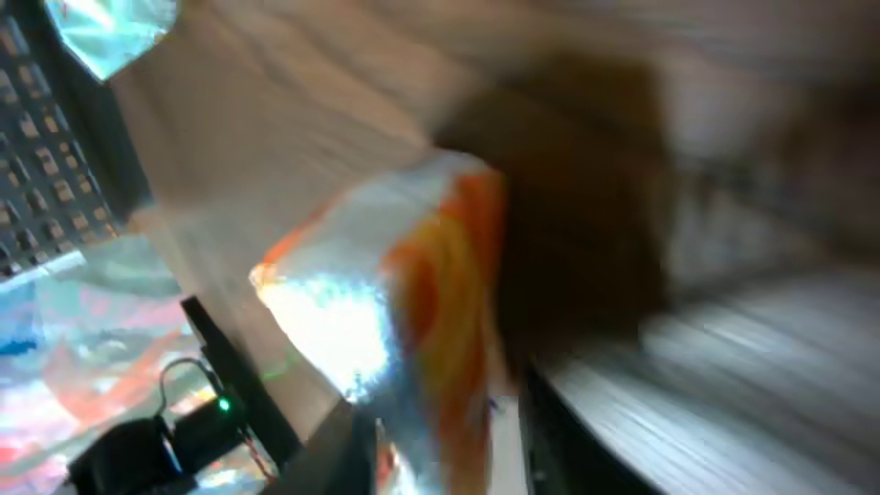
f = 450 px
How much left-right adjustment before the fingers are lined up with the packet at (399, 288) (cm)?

Left by 0.5 cm

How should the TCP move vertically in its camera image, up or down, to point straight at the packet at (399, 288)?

Up

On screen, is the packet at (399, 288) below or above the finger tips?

Above

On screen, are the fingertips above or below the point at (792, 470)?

Above

